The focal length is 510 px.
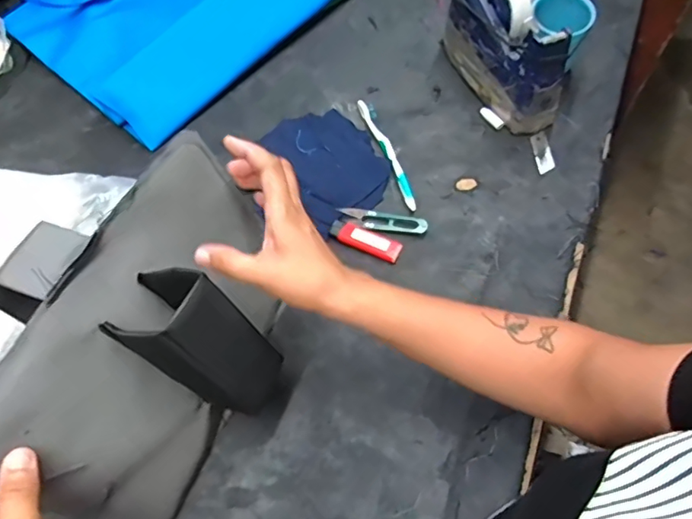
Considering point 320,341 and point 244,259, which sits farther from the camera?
point 320,341

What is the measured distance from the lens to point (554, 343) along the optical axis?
37.4cm

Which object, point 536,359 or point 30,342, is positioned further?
point 536,359

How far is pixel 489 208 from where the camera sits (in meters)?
0.580

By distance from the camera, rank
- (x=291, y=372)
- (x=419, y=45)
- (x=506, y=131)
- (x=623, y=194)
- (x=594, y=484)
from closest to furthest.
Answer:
(x=594, y=484) → (x=291, y=372) → (x=506, y=131) → (x=419, y=45) → (x=623, y=194)

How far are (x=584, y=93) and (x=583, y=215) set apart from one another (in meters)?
0.204

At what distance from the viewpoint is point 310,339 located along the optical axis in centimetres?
50.9

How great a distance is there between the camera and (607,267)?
1.417 meters

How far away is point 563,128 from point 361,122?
254 millimetres

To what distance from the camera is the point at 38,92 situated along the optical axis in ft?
2.296

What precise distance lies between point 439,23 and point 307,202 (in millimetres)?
357

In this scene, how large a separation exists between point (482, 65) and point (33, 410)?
58.8cm

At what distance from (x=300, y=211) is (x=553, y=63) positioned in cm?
36.5

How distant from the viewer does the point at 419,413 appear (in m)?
0.473

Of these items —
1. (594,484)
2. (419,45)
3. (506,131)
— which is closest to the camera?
(594,484)

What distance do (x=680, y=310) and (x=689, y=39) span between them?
3.884ft

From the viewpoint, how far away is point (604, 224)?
1482 mm

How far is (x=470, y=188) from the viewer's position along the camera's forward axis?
59.8 centimetres

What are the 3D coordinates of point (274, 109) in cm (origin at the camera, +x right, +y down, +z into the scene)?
(-9.6, -20.0, 68.2)

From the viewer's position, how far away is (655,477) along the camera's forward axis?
0.236 metres

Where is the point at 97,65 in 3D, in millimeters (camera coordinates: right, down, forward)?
(-364, -285, 748)

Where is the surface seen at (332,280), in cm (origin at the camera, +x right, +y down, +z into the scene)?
(-1.0, 1.6, 37.8)

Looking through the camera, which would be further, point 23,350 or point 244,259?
point 244,259
